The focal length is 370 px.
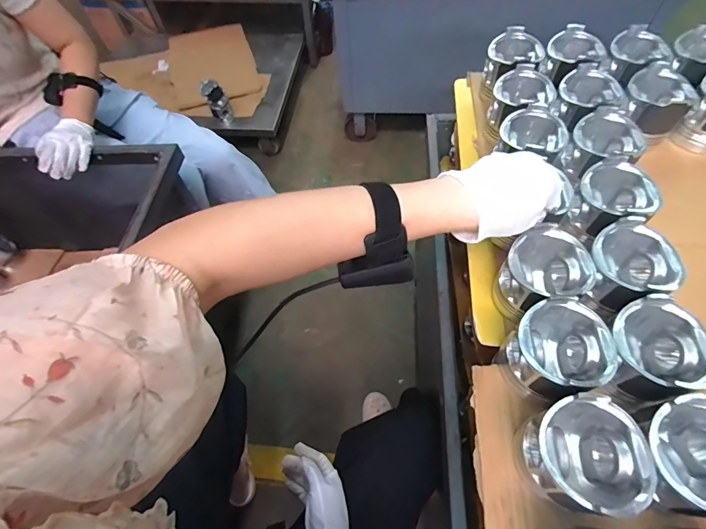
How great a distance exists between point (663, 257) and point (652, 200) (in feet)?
0.247

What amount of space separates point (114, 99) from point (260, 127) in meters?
0.662

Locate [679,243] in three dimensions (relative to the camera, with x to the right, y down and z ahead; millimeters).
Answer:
(462, -30, 522)

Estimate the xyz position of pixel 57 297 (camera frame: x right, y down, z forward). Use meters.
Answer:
(-0.143, 0.016, 0.179)

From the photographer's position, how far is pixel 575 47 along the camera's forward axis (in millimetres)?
578

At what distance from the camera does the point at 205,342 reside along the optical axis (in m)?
0.229

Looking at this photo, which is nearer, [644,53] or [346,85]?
[644,53]

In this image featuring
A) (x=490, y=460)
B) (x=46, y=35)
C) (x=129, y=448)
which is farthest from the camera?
(x=46, y=35)

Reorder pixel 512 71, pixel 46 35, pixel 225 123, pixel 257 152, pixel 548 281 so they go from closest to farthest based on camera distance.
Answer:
pixel 548 281
pixel 512 71
pixel 46 35
pixel 225 123
pixel 257 152

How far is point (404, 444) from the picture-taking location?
615 millimetres

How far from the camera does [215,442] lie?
0.652 meters

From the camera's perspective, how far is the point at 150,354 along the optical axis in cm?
19.0

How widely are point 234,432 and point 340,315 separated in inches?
24.32

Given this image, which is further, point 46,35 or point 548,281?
point 46,35

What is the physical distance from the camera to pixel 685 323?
34.4 centimetres

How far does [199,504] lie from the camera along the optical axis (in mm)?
645

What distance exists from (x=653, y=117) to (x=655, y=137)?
0.030 meters

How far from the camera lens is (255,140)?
1.677 m

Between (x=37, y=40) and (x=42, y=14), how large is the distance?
0.187 feet

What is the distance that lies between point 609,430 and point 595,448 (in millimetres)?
21

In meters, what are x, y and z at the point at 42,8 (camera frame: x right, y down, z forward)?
(-0.643, -0.531, 0.762)

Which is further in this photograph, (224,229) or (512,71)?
(512,71)

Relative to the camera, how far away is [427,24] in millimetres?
1242
